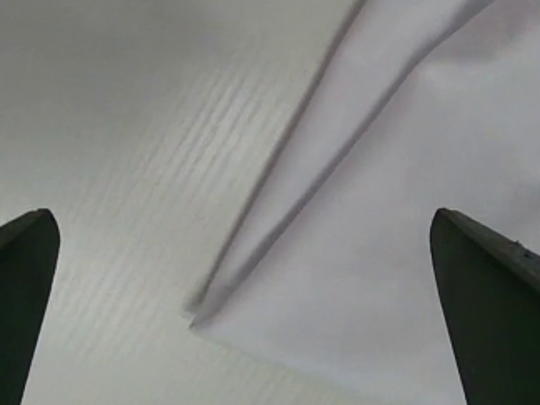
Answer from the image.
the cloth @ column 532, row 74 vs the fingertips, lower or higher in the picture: higher
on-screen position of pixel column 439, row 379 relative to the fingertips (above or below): below
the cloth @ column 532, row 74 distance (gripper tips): 18.1 cm
